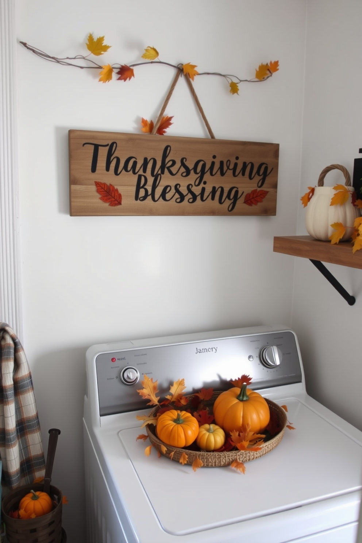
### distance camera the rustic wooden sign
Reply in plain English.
2.08 metres.

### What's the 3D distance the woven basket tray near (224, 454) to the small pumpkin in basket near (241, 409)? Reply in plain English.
About 0.14 metres apart.

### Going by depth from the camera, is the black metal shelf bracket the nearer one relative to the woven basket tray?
No.

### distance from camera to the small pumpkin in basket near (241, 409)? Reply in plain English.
I'd estimate 1.79 metres.

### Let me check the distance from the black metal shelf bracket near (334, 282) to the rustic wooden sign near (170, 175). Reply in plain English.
~0.61 metres

